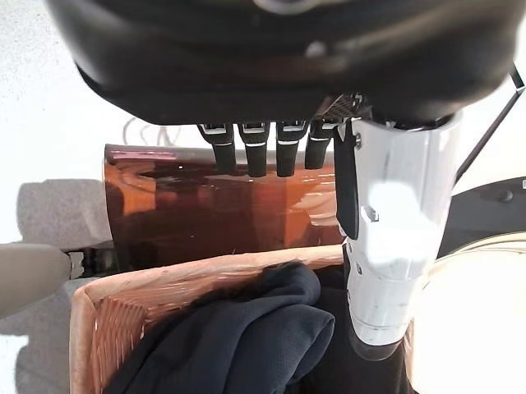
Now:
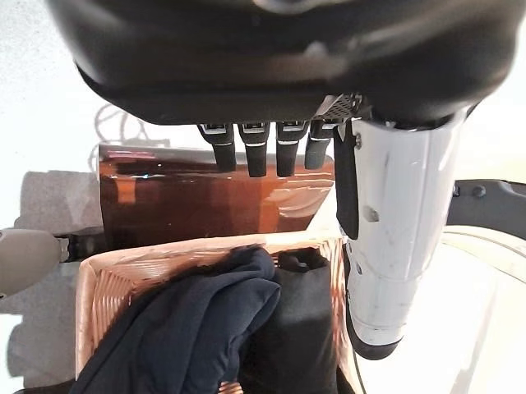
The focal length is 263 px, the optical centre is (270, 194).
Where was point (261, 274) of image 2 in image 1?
[305, 299]
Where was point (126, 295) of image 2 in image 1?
[137, 326]
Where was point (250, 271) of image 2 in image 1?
[290, 295]
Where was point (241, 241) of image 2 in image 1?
[276, 258]
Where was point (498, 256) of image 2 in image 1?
out of view
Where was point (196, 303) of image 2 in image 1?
[222, 340]
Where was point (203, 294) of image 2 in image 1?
[231, 327]
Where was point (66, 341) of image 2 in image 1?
hidden
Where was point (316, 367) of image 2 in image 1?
out of view
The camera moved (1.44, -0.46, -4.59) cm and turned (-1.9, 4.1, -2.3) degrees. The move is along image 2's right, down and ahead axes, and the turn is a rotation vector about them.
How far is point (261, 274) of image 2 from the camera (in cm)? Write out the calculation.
Same point in image 1: (305, 299)
Lens distortion: small
With the camera's turn undone = (305, 299) rotated by (1.9, -4.1, 2.3) degrees = (282, 289)
Shift in x = 282 - 261 = 21 px
Pixels from centre = 282 - 270 = 12 px
Depth = (focal length · move right - pixels from centre · move ahead) / shift = (263 · 1.44 - 12 · (-4.59)) / 21 = (378.72 - (-55.08)) / 21 = 433.8 / 21 = 20.7 cm
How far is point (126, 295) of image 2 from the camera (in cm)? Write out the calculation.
Same point in image 1: (137, 326)
Lens distortion: small
With the camera's turn undone = (137, 326) rotated by (1.9, -4.1, 2.3) degrees = (110, 314)
Shift in y = 314 - 295 = 19 px
Pixels from centre = 314 - 194 = 120 px
Depth = (focal length · move down - pixels from centre · move ahead) / shift = (263 · (-0.46) - 120 · (-4.59)) / 19 = (-120.98 - (-550.8)) / 19 = 429.82 / 19 = 22.6 cm
